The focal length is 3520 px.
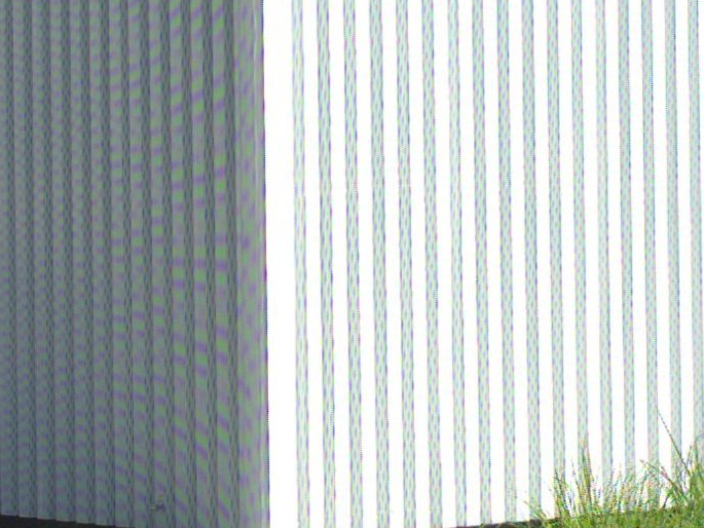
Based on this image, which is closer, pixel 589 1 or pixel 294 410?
pixel 294 410

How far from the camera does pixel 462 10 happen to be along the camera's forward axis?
15.3 metres

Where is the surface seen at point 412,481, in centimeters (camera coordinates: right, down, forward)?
(26, 93, 1519)

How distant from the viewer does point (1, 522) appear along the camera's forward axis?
54.0ft

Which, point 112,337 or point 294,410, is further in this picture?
point 112,337

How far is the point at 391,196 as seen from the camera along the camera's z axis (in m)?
15.1

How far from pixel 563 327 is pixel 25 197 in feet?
8.47

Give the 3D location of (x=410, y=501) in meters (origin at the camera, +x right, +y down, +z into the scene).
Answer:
(0.25, 1.02, 15.17)

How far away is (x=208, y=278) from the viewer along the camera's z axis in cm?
1520

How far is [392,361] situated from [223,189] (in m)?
1.03

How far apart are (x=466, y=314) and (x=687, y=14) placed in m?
1.89

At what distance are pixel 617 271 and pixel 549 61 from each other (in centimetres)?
102

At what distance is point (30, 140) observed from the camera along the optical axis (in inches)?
639

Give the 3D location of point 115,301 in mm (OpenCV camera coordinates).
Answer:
(-1055, 168, 15711)

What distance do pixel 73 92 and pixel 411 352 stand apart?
2049 millimetres

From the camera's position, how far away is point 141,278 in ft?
51.2

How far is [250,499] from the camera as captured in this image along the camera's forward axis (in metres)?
15.0

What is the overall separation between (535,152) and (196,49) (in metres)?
1.59

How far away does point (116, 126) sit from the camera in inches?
618

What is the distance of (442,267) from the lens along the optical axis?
15316 mm
